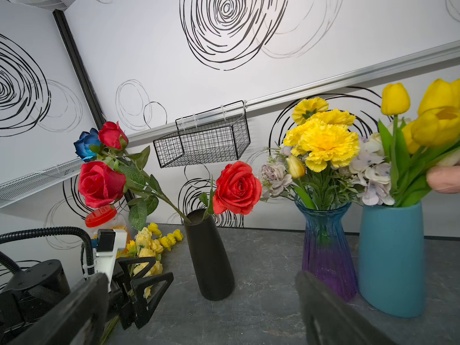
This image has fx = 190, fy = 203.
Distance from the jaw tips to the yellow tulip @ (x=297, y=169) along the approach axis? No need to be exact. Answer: I'd say 28 centimeters.
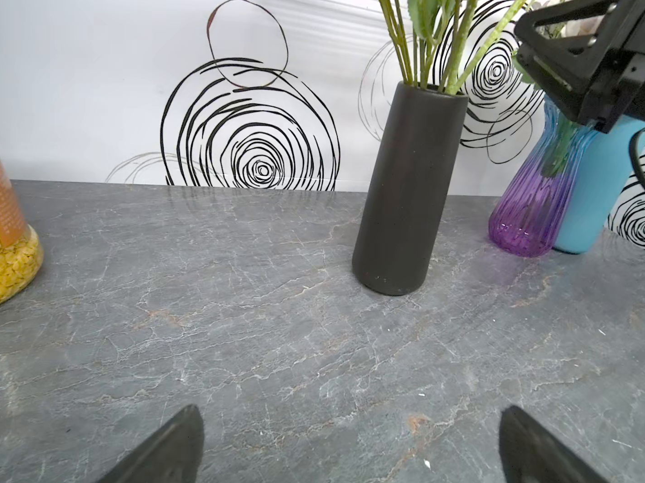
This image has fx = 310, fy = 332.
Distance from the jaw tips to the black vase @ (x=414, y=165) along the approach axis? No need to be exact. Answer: I'd say 23 centimeters.
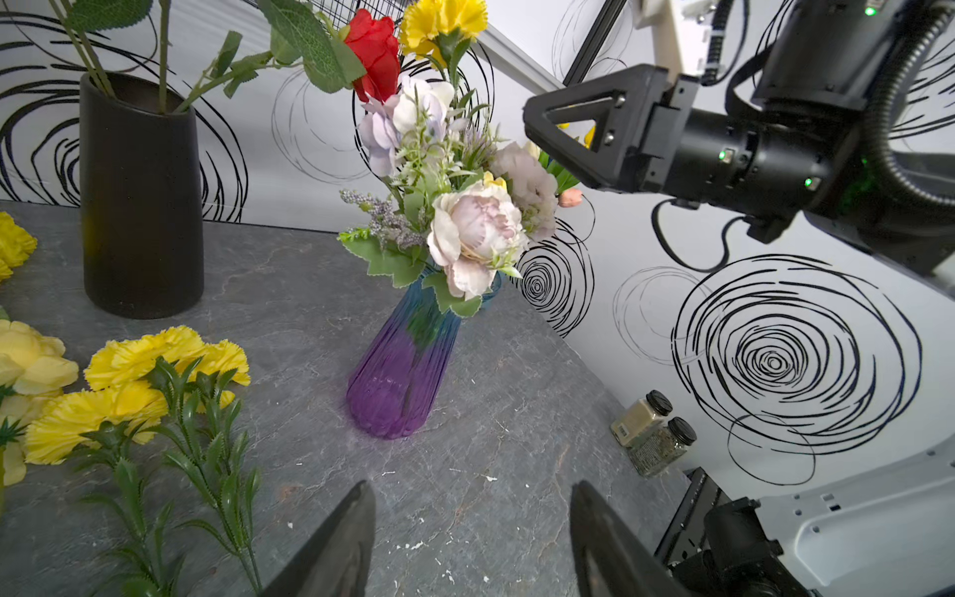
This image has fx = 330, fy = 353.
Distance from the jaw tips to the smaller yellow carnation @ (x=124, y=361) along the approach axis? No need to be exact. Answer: I'd say 14 centimeters.
